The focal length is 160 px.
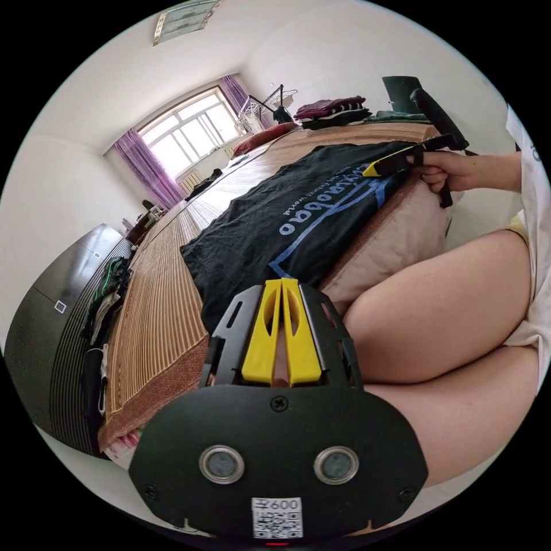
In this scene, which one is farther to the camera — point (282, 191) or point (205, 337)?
point (282, 191)

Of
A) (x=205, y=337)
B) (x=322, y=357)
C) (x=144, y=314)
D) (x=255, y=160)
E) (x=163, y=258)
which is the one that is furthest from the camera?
(x=255, y=160)

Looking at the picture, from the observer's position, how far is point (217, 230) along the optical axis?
0.49 metres

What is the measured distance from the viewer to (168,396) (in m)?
0.21

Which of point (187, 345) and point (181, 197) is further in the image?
point (181, 197)

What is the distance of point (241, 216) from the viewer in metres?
0.48

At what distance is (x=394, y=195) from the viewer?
0.27m

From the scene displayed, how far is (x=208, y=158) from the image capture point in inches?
152.47

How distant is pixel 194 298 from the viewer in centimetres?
35.4

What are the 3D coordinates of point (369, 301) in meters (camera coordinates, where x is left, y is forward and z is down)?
(-0.107, 0.175, 0.025)

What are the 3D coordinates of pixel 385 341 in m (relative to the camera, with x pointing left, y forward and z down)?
(-0.107, 0.136, 0.061)

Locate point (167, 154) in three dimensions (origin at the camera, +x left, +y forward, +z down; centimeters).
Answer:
(323.5, 318.2, -362.4)

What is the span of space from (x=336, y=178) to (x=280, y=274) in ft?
1.11

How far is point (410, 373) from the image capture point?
4.28 inches

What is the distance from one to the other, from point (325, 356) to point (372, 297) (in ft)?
0.46

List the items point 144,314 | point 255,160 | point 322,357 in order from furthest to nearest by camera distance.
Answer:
point 255,160, point 144,314, point 322,357

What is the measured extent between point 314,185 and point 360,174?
0.441ft

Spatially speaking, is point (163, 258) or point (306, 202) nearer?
point (306, 202)

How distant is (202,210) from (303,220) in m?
0.76

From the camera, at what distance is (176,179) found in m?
3.71

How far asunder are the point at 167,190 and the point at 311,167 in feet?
16.14

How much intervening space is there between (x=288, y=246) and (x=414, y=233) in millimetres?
259

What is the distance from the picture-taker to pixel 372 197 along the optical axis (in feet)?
0.85
